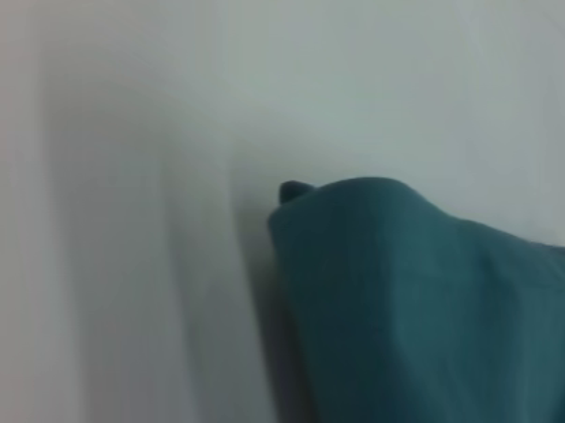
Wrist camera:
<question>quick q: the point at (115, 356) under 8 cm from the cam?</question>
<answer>no</answer>
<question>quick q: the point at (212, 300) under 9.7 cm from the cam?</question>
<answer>no</answer>
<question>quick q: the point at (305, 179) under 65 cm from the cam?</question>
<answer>yes</answer>
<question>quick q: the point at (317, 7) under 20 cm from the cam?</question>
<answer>no</answer>
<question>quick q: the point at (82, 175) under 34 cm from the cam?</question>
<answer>yes</answer>
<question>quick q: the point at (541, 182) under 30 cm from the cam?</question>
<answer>no</answer>
